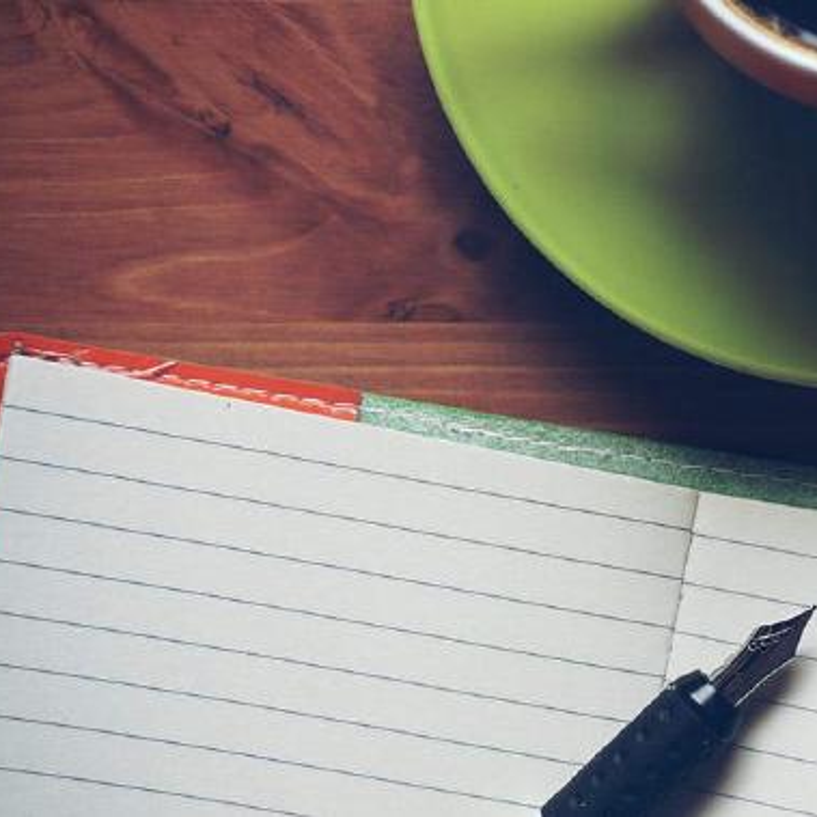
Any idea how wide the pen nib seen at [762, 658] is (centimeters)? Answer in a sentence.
The span of the pen nib seen at [762, 658] from edge to edge is 0.6 cm.
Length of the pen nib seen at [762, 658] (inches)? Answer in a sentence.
Based on the photo, the length of the pen nib seen at [762, 658] is estimated at 0.7 in.
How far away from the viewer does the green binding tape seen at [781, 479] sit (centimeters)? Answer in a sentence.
The green binding tape seen at [781, 479] appears at a camera distance of 35.8 cm.
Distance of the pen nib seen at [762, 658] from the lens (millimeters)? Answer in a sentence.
The camera is separated from the pen nib seen at [762, 658] by 348 mm.
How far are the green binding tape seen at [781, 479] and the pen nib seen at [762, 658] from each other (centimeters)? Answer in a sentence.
Between the green binding tape seen at [781, 479] and the pen nib seen at [762, 658], the distance is 2.9 cm.
